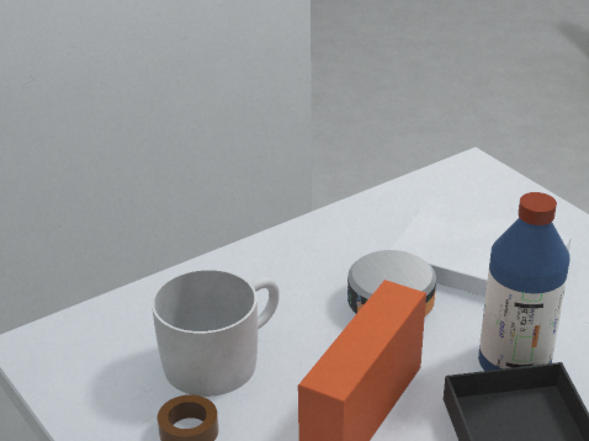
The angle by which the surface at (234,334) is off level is 90°.
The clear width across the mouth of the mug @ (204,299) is 0.086 metres.
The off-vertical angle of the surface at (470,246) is 90°.
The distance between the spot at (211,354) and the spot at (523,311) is 0.265 metres.
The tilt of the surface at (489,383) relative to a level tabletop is 90°.
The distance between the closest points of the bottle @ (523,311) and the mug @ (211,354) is 0.187 metres.
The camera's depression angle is 34°.
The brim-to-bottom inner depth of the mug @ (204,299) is 0.073 metres.
